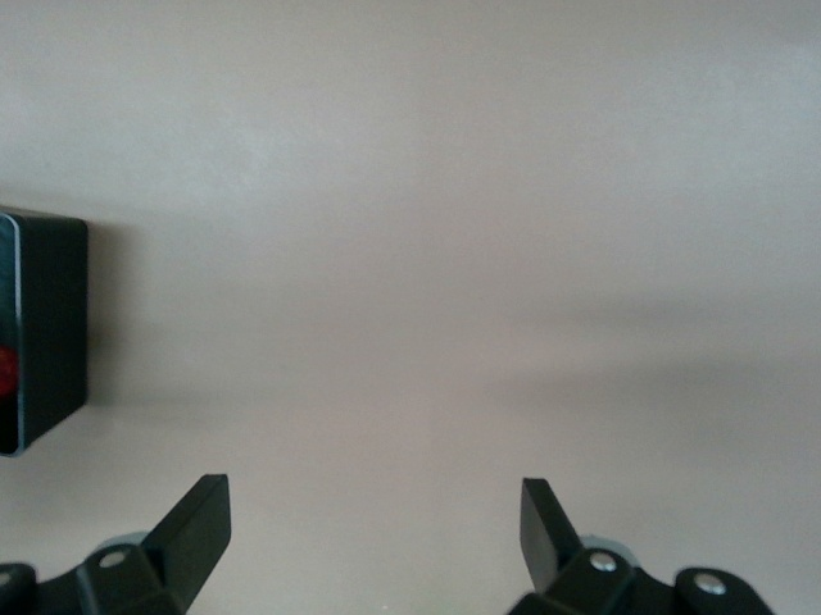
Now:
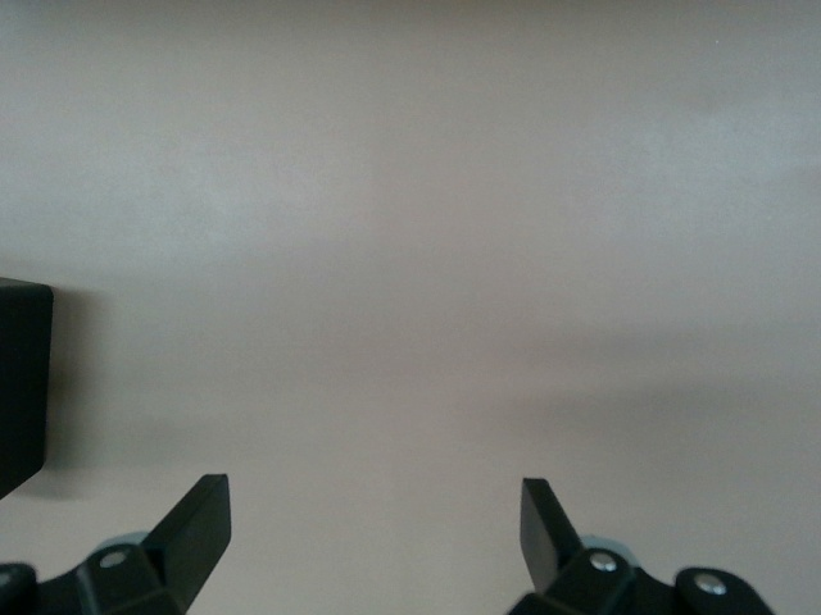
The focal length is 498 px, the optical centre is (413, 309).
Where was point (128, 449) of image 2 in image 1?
[163, 393]
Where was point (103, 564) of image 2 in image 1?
on the gripper
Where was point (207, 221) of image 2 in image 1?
[241, 162]
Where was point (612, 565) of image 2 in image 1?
on the gripper
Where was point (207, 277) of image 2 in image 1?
[241, 222]
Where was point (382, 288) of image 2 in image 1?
[422, 238]
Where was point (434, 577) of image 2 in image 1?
[463, 531]
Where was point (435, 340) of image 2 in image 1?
[474, 293]
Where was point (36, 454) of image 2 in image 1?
[77, 397]
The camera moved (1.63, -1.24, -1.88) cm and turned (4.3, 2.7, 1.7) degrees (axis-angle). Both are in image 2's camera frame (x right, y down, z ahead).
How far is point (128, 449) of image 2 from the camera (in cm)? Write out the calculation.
Same point in image 1: (163, 393)
Lens distortion: small
Corrected for the turn = (163, 393) rotated by (-4.3, -2.7, -1.7) degrees = (132, 443)
Parallax in y = 443 − 449 = -6 px, too small to triangulate
Depth ≈ 57.2 cm
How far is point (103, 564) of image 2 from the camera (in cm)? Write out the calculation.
Same point in image 1: it moves with the camera, so can't triangulate
Depth ≈ 10.3 cm
